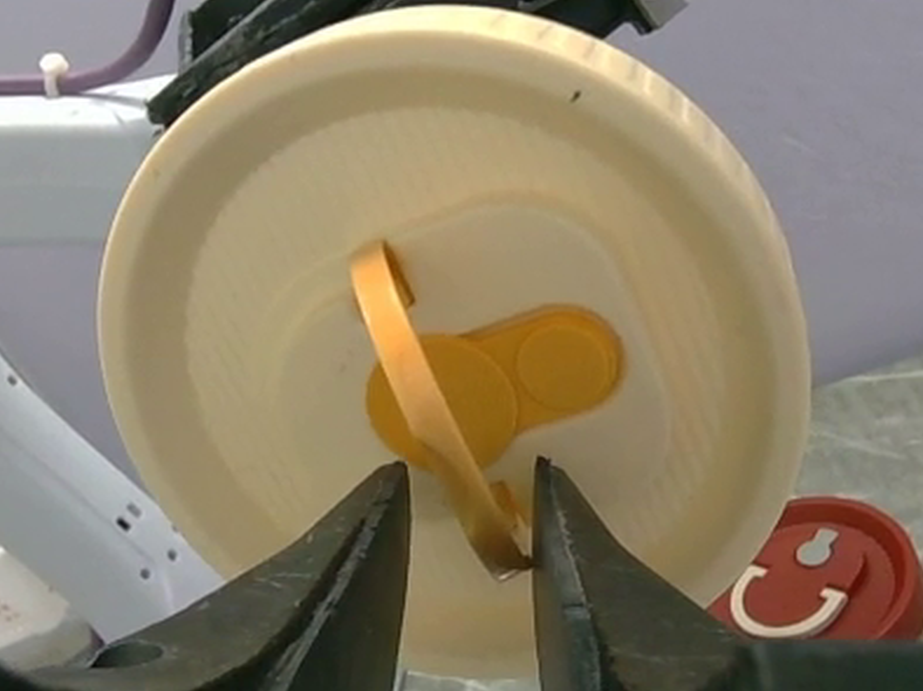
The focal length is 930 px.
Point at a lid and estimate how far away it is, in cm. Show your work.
Pixel: (584, 242)
Endpoints: (103, 274), (802, 319)
Apparent span = √((802 - 103)² + (319 - 274)²) = 700 px
True span ≈ 10.6 cm
Distance from the camera = focal length · true span / apparent span = 930 · 10.6 / 700 = 14.1 cm
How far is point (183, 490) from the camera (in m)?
0.16
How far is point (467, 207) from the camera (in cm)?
13.6
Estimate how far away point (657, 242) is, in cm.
13.4
